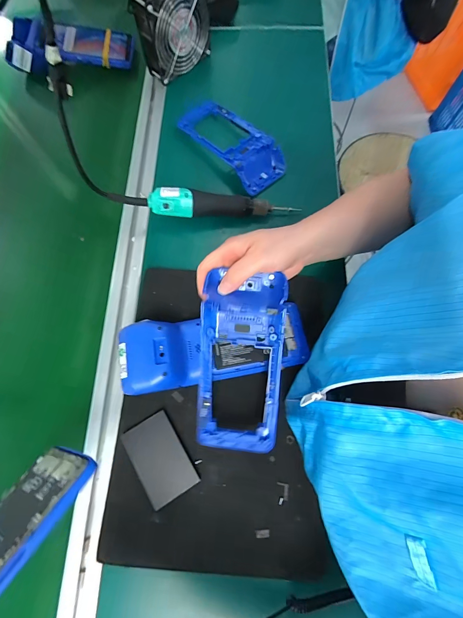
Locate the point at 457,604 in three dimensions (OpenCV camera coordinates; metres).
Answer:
(0.130, 0.170, 0.171)

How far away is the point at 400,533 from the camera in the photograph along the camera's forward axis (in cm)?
19.4

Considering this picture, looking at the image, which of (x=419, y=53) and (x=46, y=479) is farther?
(x=419, y=53)

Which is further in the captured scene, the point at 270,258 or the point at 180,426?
the point at 180,426

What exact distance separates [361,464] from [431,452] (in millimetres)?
46

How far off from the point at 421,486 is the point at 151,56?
2.180 feet

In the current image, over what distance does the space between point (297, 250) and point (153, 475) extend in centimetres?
29.6

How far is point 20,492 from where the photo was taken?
25.2 centimetres

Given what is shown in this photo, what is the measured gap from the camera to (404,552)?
194mm

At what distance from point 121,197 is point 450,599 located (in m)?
0.484

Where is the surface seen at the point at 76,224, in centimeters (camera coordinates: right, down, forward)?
(-53.2, -29.0, 101.7)

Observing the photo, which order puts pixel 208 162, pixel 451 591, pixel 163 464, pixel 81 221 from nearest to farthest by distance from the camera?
1. pixel 451 591
2. pixel 163 464
3. pixel 208 162
4. pixel 81 221

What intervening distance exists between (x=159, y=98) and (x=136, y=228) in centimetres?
26.3

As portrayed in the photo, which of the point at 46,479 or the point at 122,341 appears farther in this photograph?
the point at 122,341

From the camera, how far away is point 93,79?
1.959ft

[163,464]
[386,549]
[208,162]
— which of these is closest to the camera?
[386,549]

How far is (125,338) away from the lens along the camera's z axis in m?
0.346

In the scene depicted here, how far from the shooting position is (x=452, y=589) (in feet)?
0.566

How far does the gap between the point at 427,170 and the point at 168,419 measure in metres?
0.402

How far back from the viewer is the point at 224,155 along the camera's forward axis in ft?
1.490

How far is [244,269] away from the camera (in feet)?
0.974

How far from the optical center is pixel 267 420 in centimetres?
31.7

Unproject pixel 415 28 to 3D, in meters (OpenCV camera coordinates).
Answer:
(0.502, -0.762, 0.806)
